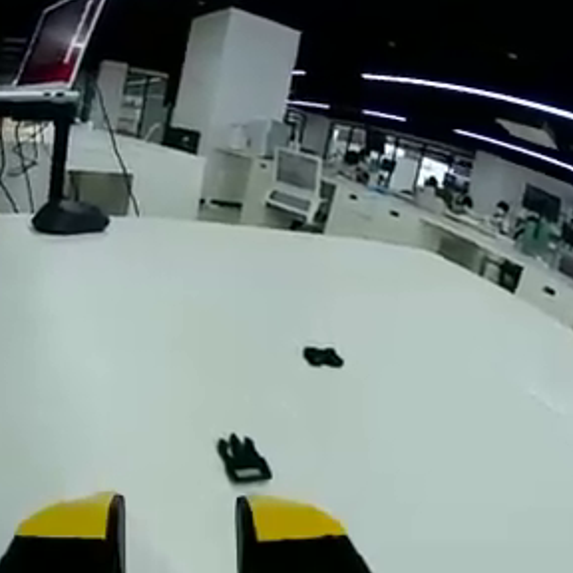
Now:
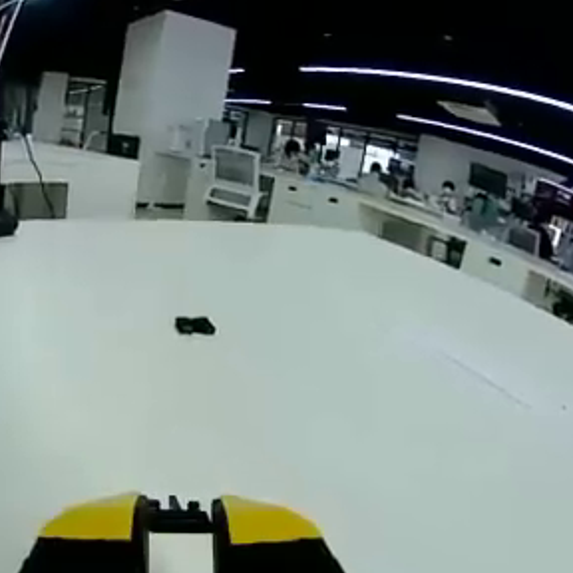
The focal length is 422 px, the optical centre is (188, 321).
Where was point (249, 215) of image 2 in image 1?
[308, 221]
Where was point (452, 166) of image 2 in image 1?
[507, 185]
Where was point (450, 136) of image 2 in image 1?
[506, 155]
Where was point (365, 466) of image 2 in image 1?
[493, 511]
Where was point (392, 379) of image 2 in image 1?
[499, 420]
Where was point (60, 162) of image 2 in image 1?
[125, 152]
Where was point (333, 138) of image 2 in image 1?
[390, 147]
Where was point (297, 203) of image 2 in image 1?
[357, 213]
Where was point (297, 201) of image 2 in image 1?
[357, 211]
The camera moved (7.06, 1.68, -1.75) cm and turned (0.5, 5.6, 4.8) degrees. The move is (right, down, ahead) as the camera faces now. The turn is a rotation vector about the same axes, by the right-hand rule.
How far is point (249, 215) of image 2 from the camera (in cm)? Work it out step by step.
Same point in image 1: (308, 221)
Lens distortion: too large to triangulate
Depth ≈ 330.3 cm
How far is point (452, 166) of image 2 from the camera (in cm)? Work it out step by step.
Same point in image 1: (507, 185)
Lens distortion: too large to triangulate
Depth ≈ 425.2 cm
